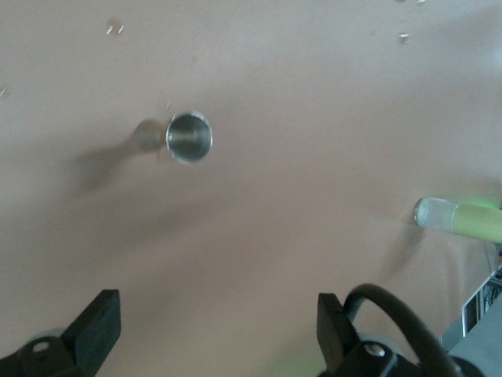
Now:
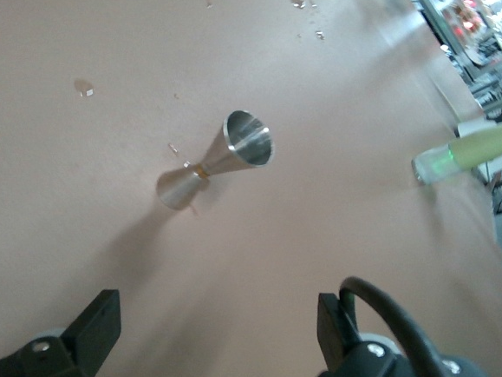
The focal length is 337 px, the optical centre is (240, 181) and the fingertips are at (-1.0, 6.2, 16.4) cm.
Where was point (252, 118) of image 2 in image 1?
[201, 122]
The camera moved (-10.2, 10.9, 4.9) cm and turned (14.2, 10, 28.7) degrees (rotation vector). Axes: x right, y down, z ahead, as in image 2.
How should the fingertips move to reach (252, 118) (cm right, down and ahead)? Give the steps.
In image 1: (201, 122)
Lens distortion: small
With the camera's turn undone = (201, 122) rotated by (-14.2, -10, -28.7) degrees = (138, 244)
Disparity in y = 244 - 118 = 126 px
Pixels from centre = 244 - 181 = 63 px
Depth = (focal length × move down - pixels from centre × move ahead) / disparity = (337 × 10.9 - 63 × 4.9) / 126 = (3673.3 - 308.7) / 126 = 3364.6 / 126 = 26.7 cm
Right of the camera = (x - centre x) × depth / focal length = (252 - 240) × 26.7 / 337 = 1.0 cm
Down from the camera = (y - centre y) × depth / focal length = (118 - 181) × 26.7 / 337 = -5.0 cm
Offset = (right, down, depth) - fingertips = (1.0, -5.0, 26.7) - (-1.0, 6.2, 16.4) = (2.0, -11.2, 10.3) cm
If I closed now, would that point be between the fingertips? no
